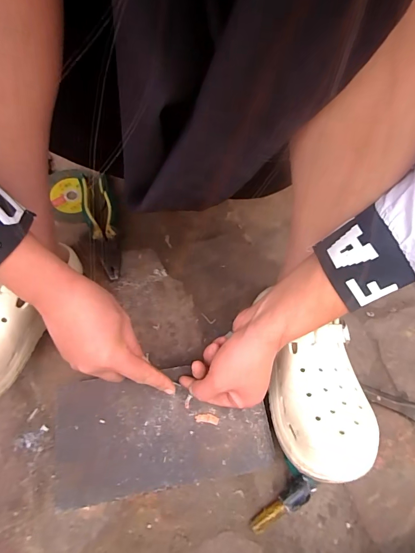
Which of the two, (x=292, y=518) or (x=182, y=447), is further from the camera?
(x=292, y=518)

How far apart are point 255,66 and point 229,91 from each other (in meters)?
0.024

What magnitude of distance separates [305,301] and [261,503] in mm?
263

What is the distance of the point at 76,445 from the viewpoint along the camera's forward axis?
13.87 inches

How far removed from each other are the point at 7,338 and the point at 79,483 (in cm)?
16.1

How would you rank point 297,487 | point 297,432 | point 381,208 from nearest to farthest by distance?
point 381,208 → point 297,432 → point 297,487

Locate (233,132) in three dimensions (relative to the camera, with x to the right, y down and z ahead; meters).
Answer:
(0.019, -0.109, 0.263)

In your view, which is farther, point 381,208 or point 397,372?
point 397,372

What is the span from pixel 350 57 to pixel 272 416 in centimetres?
33.5

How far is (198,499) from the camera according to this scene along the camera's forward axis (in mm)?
395

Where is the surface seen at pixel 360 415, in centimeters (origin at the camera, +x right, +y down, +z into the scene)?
(15.1, 13.7, 34.5)

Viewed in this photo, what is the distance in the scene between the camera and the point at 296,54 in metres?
0.206

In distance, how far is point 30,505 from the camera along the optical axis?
37.5 centimetres

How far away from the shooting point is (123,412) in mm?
372

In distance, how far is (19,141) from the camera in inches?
11.38

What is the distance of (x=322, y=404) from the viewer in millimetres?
344

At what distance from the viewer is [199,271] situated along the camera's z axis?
1.752 feet

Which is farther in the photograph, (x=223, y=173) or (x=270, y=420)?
(x=270, y=420)

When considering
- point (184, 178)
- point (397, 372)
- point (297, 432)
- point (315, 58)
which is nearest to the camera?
point (315, 58)

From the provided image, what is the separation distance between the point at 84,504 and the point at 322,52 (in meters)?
0.414

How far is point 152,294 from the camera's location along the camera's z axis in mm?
507

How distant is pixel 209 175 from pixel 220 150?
28 millimetres

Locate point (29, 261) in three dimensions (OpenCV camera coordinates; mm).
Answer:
(-149, -13, 293)
